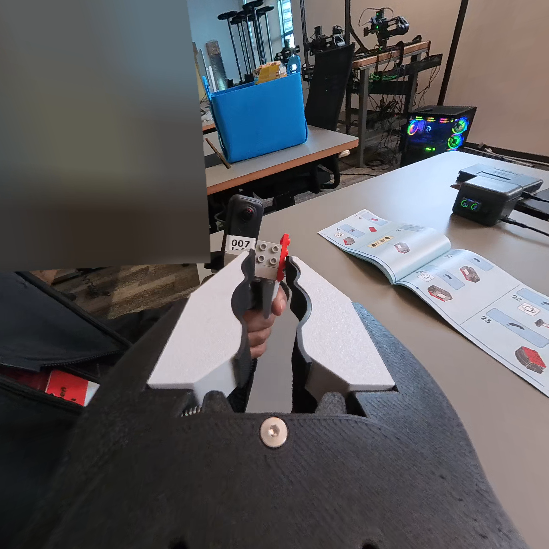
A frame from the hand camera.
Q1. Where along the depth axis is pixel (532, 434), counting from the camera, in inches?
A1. 7.9 in

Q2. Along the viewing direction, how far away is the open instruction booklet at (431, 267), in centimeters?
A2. 34.3 cm

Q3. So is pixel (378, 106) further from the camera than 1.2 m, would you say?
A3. yes

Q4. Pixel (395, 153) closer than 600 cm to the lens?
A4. yes

